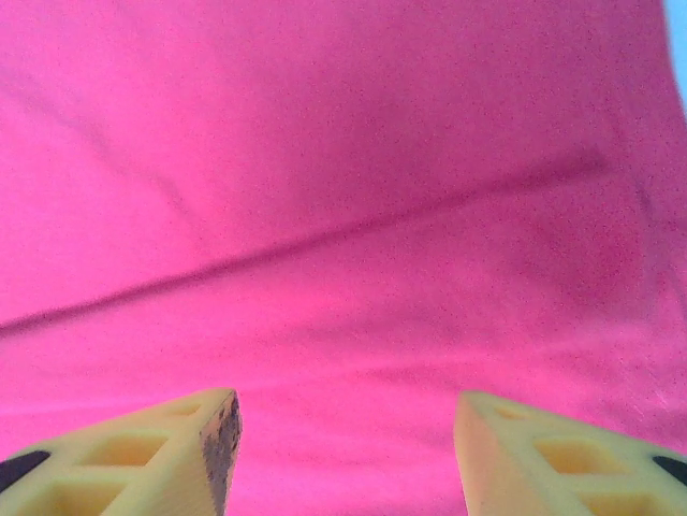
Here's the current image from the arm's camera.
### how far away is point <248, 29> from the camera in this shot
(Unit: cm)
~13.7 cm.

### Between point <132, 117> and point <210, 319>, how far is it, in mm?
~77 mm.

